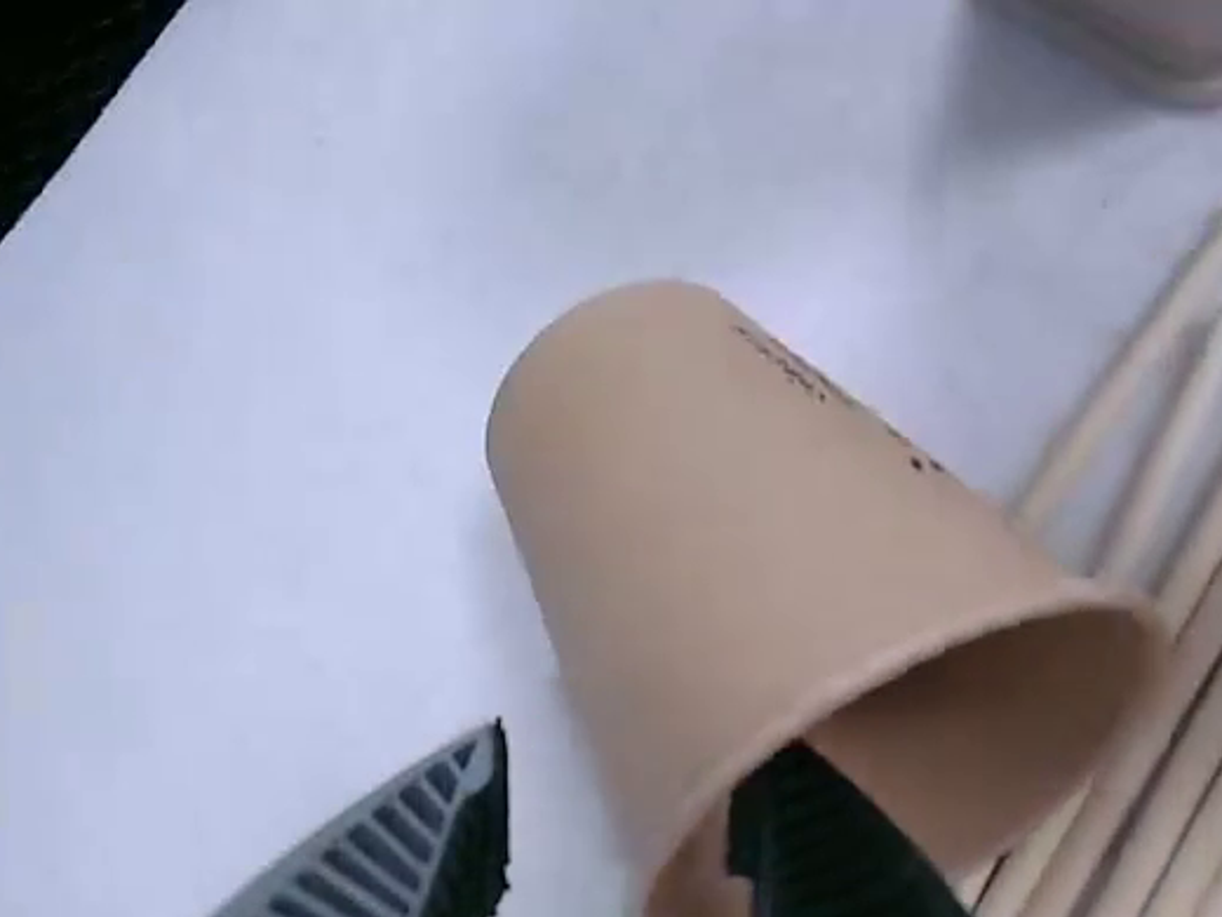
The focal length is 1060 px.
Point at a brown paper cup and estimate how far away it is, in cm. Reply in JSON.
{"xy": [764, 574], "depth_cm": 12.1}
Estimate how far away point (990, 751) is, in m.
0.163
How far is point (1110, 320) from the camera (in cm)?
17.4
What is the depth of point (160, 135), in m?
0.309
